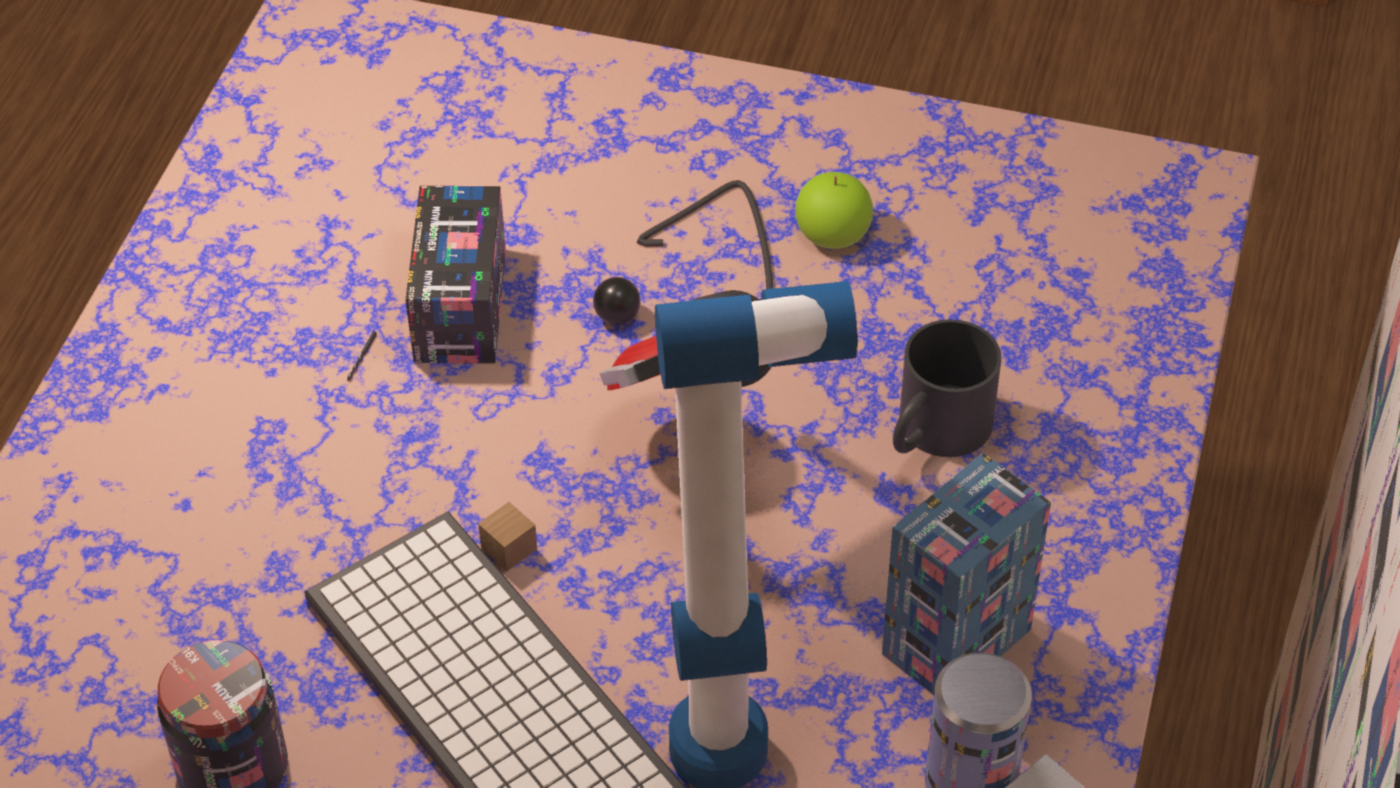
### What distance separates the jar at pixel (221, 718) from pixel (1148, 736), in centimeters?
138 centimeters.

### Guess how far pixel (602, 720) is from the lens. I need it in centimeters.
189 centimeters.

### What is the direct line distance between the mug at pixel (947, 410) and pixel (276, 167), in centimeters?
66 centimeters.

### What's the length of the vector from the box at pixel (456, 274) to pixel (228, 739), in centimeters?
47 centimeters.

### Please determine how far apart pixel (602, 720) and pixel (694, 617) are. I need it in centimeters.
17 centimeters.

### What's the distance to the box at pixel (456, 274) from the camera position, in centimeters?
210 centimeters.

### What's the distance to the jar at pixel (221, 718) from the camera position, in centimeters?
178 centimeters.

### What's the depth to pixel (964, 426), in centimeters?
204 centimeters.

